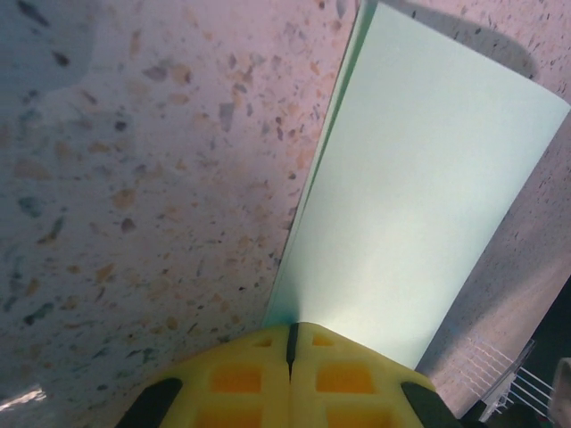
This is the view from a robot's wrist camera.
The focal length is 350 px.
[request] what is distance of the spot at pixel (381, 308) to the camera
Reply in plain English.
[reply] The depth of the spot at pixel (381, 308) is 0.123m.
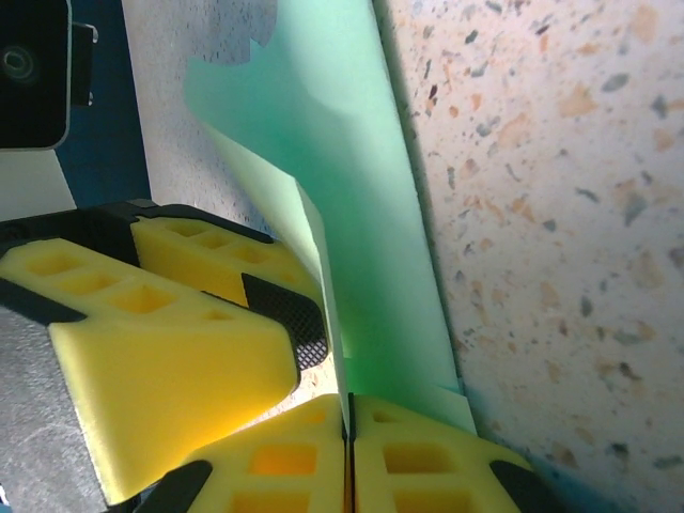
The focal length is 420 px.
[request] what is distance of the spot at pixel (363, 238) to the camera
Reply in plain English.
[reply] The depth of the spot at pixel (363, 238) is 0.092m.
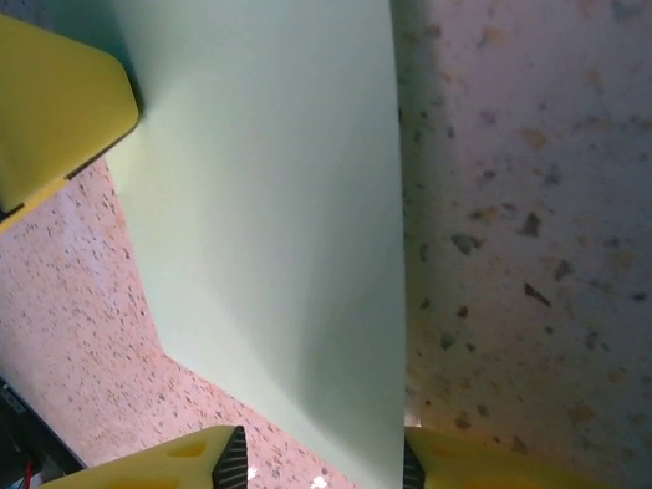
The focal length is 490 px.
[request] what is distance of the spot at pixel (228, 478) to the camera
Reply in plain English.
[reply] The depth of the spot at pixel (228, 478) is 0.074m.
